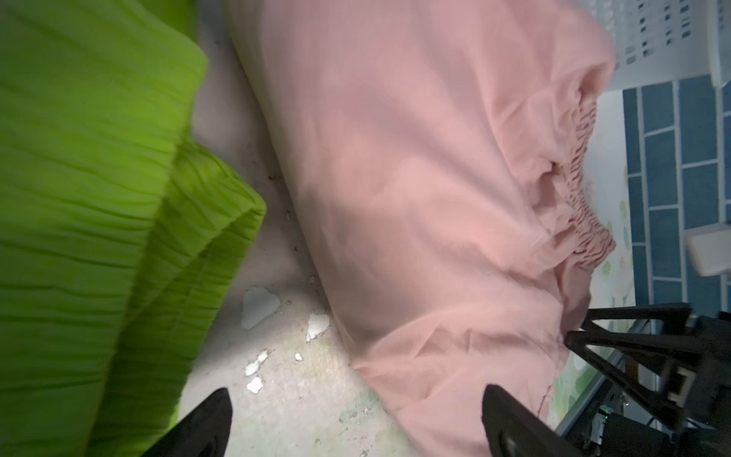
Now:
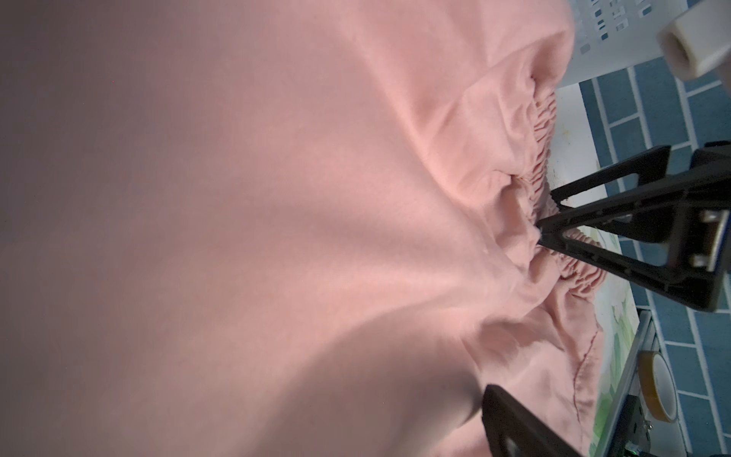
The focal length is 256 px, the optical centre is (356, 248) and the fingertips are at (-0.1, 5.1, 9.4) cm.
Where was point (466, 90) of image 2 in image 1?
[532, 94]
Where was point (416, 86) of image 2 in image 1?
[499, 88]
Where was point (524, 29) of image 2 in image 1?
[579, 60]
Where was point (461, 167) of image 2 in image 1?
[516, 148]
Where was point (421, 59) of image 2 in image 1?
[505, 75]
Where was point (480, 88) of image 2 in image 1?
[541, 94]
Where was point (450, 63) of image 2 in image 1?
[526, 77]
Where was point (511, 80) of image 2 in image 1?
[564, 91]
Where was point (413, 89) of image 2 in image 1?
[497, 89]
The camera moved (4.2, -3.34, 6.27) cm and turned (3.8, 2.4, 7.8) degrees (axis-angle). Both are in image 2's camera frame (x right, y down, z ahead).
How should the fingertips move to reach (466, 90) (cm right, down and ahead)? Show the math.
Match in image 1: (532, 94)
Lens distortion: small, but non-square pixels can throw off triangulation
Estimated depth ≈ 9.6 cm
Right of the camera ≈ 4.2 cm
Down from the camera ≈ -5.5 cm
Offset = (right, down, depth) - fingertips = (4.2, -5.5, 9.6) - (-0.1, 5.1, 9.4) = (4.3, -10.6, 0.2) cm
Would closing now pinch that exact spot? no
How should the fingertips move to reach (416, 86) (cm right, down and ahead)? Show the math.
Match in image 1: (499, 88)
Lens distortion: small
Without the rotation = (499, 88) rotated by (-3.8, -2.4, -7.8) degrees = (460, 98)
Disparity in x = 460 - 416 = 44 px
Pixels from centre = 460 - 356 = 104 px
Depth = (focal length × move right - pixels from centre × move ahead) / disparity = (256 × 4.2 - 104 × 6.27) / 44 = (1075.2 - 652.08) / 44 = 423.12 / 44 = 9.6 cm
Right of the camera ≈ 2.3 cm
Down from the camera ≈ -5.6 cm
Offset = (right, down, depth) - fingertips = (2.3, -5.6, 9.6) - (-0.1, 5.1, 9.4) = (2.4, -10.7, 0.2) cm
Would closing now pinch that exact spot? no
